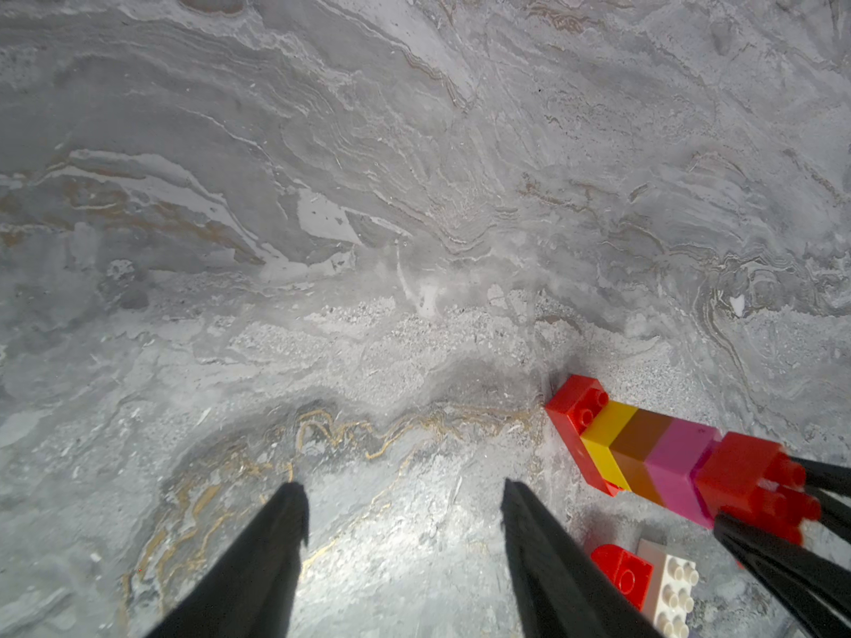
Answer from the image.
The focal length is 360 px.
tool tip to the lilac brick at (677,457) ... 6 in
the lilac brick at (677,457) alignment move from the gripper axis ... right: 5 in, down: 2 in
